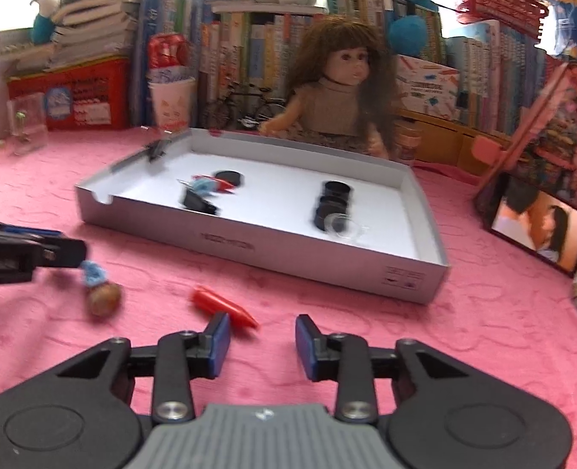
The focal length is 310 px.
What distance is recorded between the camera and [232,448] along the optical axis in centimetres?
4.5

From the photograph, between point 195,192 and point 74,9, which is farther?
point 74,9

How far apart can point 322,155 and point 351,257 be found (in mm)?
231

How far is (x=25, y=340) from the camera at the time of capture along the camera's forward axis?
0.132 m

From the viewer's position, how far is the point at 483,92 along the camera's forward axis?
464 mm

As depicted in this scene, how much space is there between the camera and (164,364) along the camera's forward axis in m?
0.072

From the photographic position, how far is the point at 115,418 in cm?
4.7

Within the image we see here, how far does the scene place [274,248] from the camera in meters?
0.213

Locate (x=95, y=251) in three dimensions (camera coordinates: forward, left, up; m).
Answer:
(0.215, 0.150, -0.013)

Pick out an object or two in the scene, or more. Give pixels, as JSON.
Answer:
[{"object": "red cap", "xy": [222, 307]}]

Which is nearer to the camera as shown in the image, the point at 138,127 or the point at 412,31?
the point at 412,31

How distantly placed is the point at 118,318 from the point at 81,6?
0.643 m

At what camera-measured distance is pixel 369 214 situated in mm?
324

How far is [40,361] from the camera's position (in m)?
0.125

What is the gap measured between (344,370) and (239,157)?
1.256ft

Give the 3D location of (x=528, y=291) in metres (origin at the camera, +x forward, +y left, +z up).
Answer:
(0.242, -0.237, -0.053)

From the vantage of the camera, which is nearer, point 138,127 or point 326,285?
point 326,285

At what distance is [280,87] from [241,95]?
74 mm
